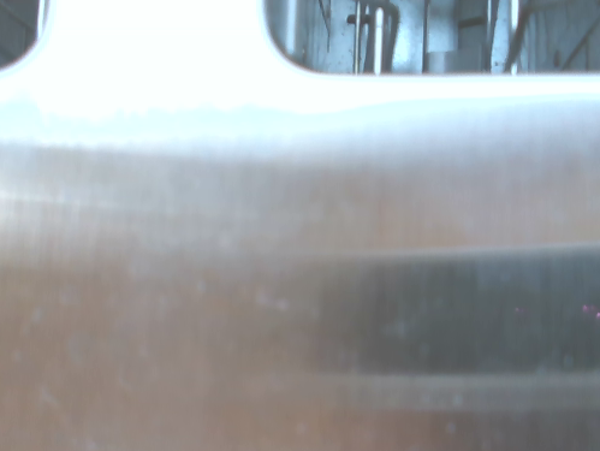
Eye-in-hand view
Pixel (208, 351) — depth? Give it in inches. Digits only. 2.2
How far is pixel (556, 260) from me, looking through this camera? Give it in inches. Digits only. 2.1
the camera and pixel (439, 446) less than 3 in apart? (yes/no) Yes
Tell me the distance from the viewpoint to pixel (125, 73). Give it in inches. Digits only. 2.2
